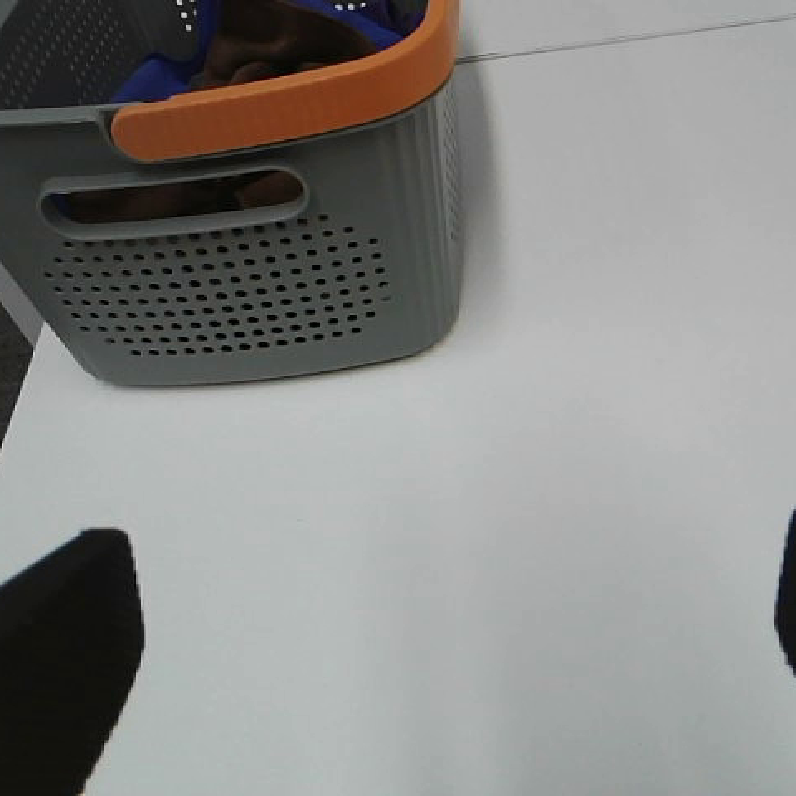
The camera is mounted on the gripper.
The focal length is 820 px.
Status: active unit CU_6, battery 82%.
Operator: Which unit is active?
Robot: CU_6
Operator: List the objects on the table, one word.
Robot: Basket
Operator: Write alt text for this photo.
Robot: Basket of dark fabric on a white tabletop.
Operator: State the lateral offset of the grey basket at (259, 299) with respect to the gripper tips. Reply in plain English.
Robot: The horizontal offset in the image from the tool tip to the grey basket at (259, 299) is 3.8 inches left.
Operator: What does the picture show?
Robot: A grey plastic basket with an orange handle, holding blue and brown fabric, sits on a white surface with dark gripper parts at the edges.
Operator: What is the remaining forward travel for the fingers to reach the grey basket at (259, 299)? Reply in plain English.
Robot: Looking down the gripper's axis, the fingertips are behind the grey basket at (259, 299) by 12.1 inches.
